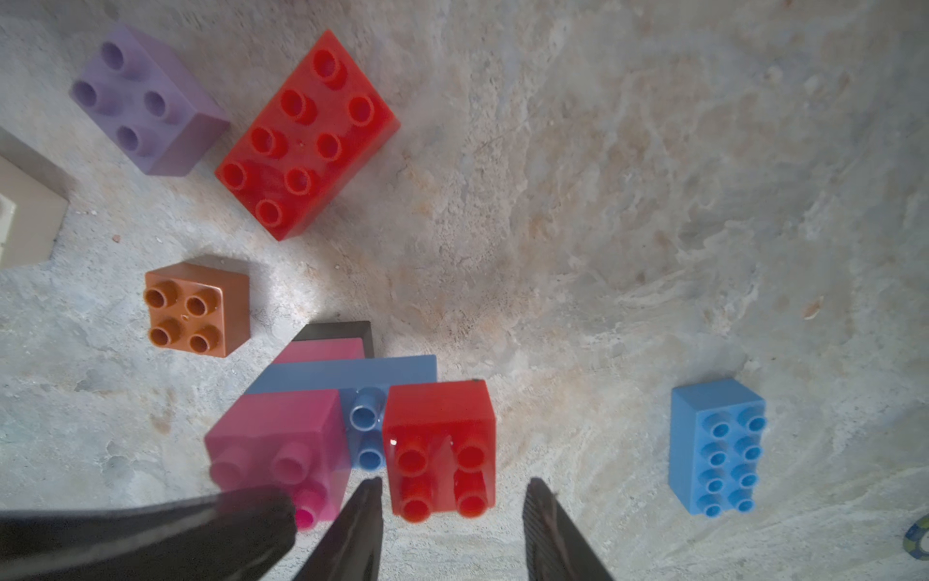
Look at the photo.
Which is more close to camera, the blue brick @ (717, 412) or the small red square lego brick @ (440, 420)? the small red square lego brick
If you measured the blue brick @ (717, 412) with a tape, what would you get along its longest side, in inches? 2.7 in
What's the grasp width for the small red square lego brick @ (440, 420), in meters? 0.028 m
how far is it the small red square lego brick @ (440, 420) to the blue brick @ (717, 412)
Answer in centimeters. 15.0 cm
